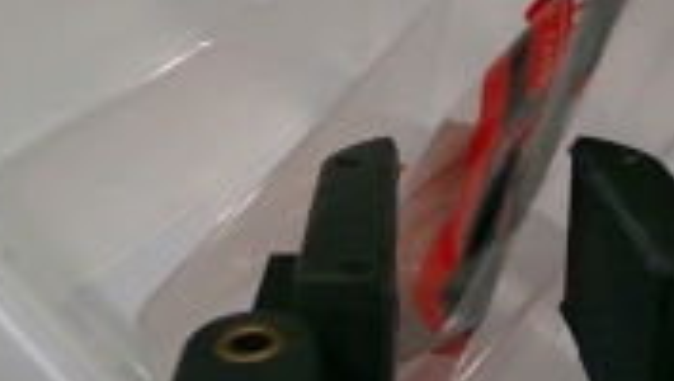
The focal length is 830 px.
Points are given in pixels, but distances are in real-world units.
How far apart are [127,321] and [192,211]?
0.040 m

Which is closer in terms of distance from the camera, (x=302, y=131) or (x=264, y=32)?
(x=264, y=32)

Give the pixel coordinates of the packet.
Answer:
[561,36]

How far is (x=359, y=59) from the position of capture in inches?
11.15

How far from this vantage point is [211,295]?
19.1 centimetres

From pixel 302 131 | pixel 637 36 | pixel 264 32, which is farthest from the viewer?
pixel 302 131

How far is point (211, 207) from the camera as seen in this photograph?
259 mm

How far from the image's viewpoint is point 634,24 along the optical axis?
0.198m

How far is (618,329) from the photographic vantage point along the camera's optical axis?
0.271 feet

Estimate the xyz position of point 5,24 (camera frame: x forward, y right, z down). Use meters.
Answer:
(0.232, -0.089, -0.045)

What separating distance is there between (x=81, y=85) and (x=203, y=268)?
11.2cm

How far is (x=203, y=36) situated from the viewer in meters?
0.297

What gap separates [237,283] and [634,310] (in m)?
0.133

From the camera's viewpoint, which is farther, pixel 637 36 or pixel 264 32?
pixel 264 32

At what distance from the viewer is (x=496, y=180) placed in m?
0.123

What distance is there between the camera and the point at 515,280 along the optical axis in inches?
9.62

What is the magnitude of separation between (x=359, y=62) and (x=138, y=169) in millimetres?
92

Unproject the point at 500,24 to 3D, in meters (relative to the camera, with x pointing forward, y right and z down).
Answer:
(0.229, 0.047, -0.047)
